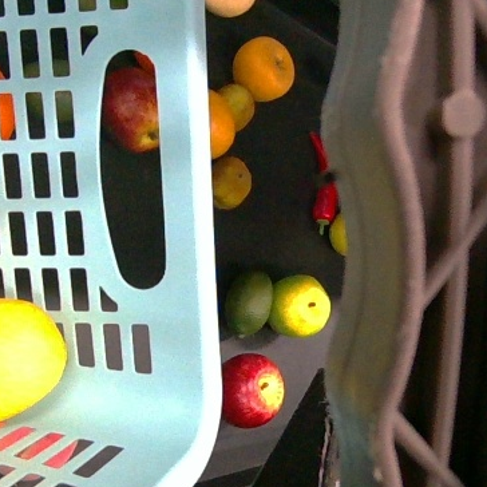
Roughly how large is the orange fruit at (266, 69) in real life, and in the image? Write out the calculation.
Real size ≈ 7.7 cm
Edge pixels: (242, 46), (287, 90)
Size in pixels = √((287 - 242)² + (90 - 46)²) = 63 px
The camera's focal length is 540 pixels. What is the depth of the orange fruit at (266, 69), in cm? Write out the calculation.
Distance from the camera = focal length × real size / size in pixels = 540 × 7.7 / 63 = 66.0 cm
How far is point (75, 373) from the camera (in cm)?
23.9
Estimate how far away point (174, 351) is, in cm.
22.8
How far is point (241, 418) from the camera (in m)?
0.539
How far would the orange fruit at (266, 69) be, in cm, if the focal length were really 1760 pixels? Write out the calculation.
Distance from the camera = focal length × real size / size in pixels = 1760 × 7.7 / 63 = 215.1 cm
